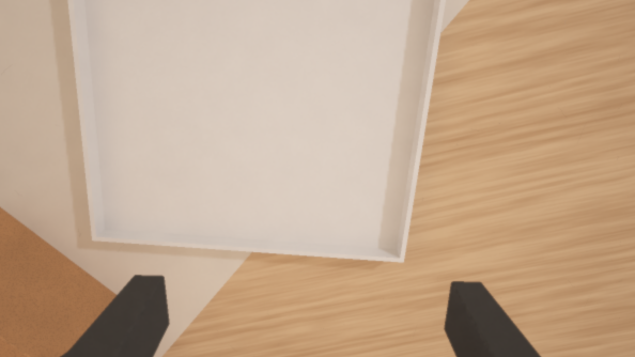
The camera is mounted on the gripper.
Q: From where this photo was taken, how far away is the tray @ (254, 113) in millimeters? Roughly is fine. Format: JSON
A: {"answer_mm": 336}
Q: From where this photo was taken, how far away is the point at (619, 205) in millimeters? Roughly is fine. Format: JSON
A: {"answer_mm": 368}
Q: From where this photo was taken, how far away is the box @ (24, 296) in millimeters? Roughly is fine. Format: JSON
A: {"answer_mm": 322}
Q: From where this photo was taken, how far away is the point at (399, 24) in millimeters? Roughly is fine. Format: JSON
A: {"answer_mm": 316}
Q: From where this photo was taken, how far away is the point at (353, 278) in millimeters? Roughly is fine. Format: JSON
A: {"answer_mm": 390}
Q: From where this photo was taken, how far away is the point at (343, 297) in millimeters? Roughly is fine. Format: JSON
A: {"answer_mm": 396}
Q: What depth would a depth sensor at the camera report for the point at (3, 313) in millimeters? Roughly is fine. Format: JSON
A: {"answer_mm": 301}
